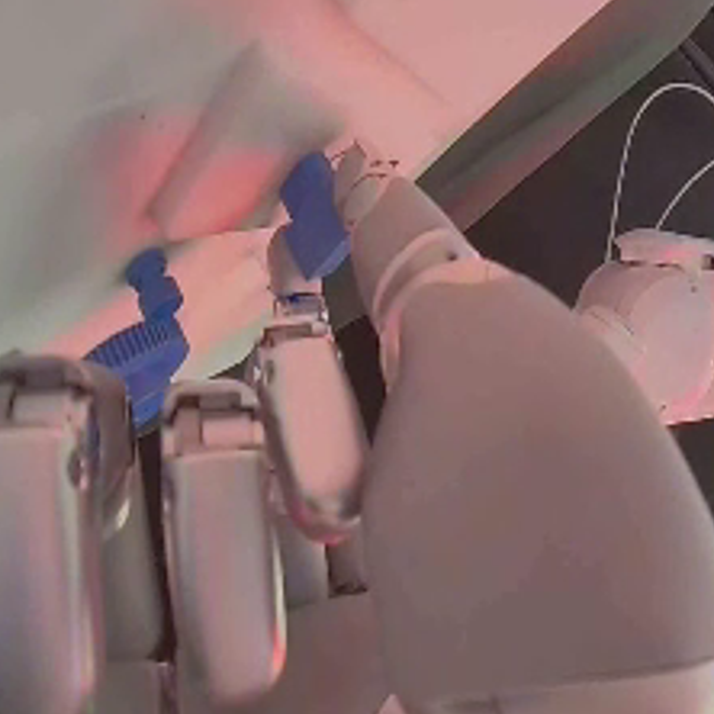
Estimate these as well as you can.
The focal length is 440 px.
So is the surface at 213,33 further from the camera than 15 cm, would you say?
no

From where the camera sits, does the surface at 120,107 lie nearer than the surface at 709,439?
yes

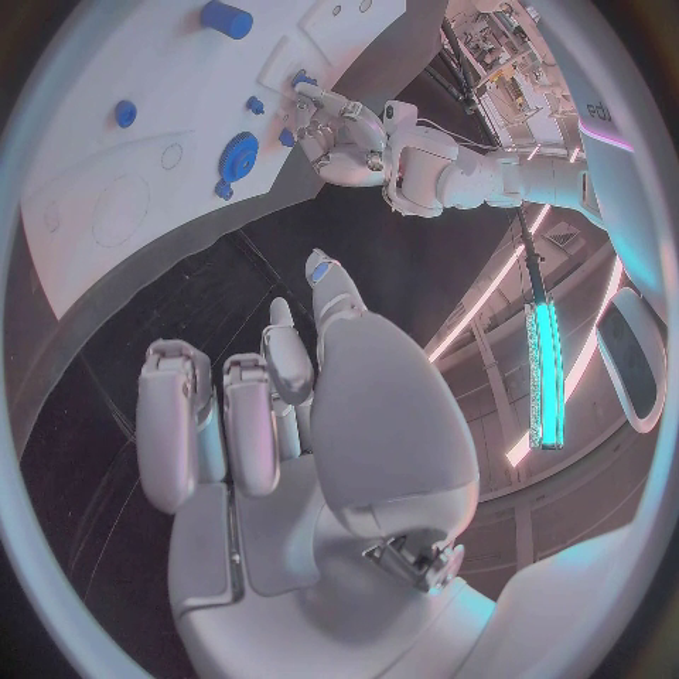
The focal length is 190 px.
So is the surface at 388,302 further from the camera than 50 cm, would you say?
yes

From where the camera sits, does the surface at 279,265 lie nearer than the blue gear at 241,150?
no

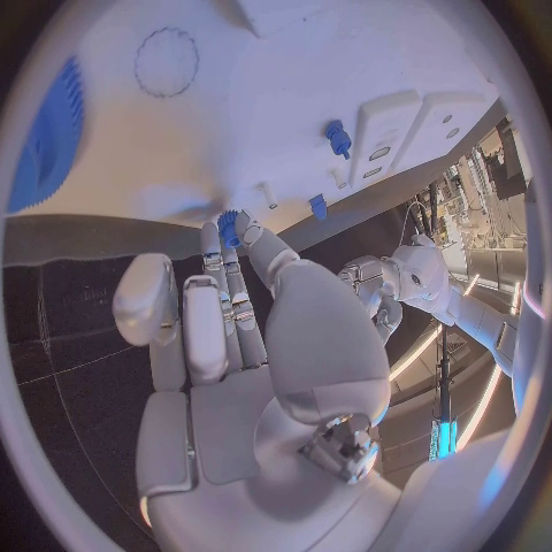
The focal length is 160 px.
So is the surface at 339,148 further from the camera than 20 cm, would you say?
no

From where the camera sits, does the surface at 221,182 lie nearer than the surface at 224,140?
no

